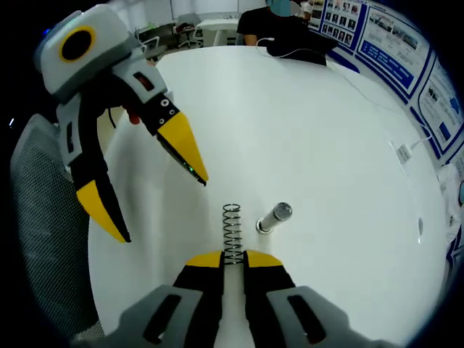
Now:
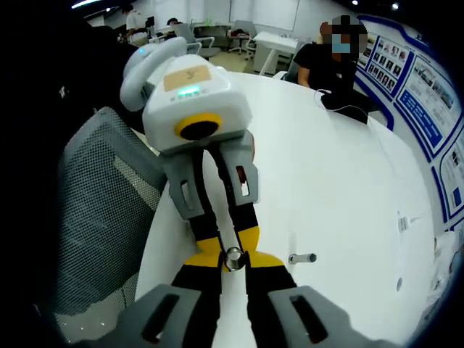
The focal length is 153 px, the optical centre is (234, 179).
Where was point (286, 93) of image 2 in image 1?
[228, 54]
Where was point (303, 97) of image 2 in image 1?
[247, 53]
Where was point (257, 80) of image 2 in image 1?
[196, 52]
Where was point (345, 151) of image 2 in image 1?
[306, 88]
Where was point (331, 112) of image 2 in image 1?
[280, 58]
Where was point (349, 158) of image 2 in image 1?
[314, 93]
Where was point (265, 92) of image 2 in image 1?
[203, 59]
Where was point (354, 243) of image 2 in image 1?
[354, 184]
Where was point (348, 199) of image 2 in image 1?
[326, 133]
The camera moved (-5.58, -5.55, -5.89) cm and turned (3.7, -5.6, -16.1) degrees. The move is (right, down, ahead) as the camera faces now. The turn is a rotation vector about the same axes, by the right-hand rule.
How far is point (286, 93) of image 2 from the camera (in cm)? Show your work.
Same point in image 1: (228, 54)
Lens distortion: too large to triangulate
Estimated depth ≈ 42.6 cm
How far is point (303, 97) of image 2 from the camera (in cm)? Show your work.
Same point in image 1: (247, 53)
Lens distortion: too large to triangulate
Estimated depth ≈ 42.6 cm
